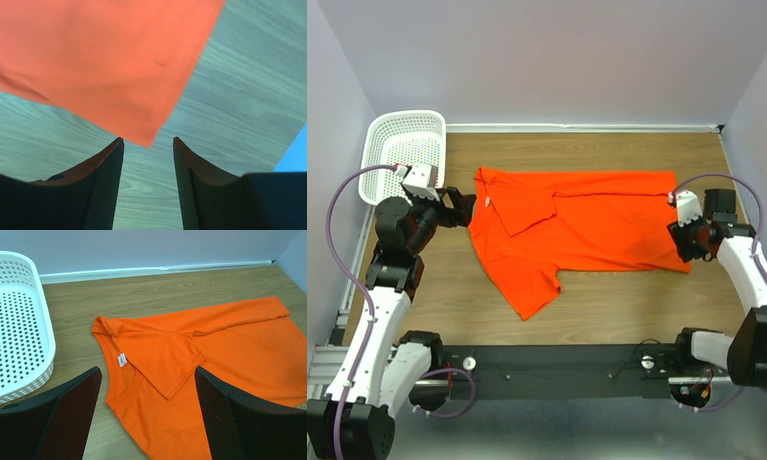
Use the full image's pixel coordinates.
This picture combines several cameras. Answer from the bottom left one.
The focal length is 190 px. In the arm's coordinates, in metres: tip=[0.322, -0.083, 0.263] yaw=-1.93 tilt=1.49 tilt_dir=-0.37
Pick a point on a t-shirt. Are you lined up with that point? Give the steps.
T-shirt: at (158, 354)
Where the gripper would land if lowered vertically: (130, 430)
Gap right in the picture ~ 0.054 m
Gap up in the picture ~ 0.171 m
Picture right, in the arm's axes = (cos(yaw), sin(yaw)) = (cos(-1.93), sin(-1.93)) = (-0.352, -0.936)
Picture up, in the arm's axes = (-sin(yaw), cos(yaw)) = (0.936, -0.352)
Move = gap right * picture right + gap up * picture up = 0.054 * (-0.352, -0.936) + 0.171 * (0.936, -0.352) = (0.141, -0.111) m
Goal = tip + move = (0.322, -0.083) + (0.141, -0.111) = (0.463, -0.194) m
Distance to move = sqrt(0.141**2 + (-0.111)**2) = 0.179 m
Lined up (within 0.02 m)? 0.179 >= 0.02, so no
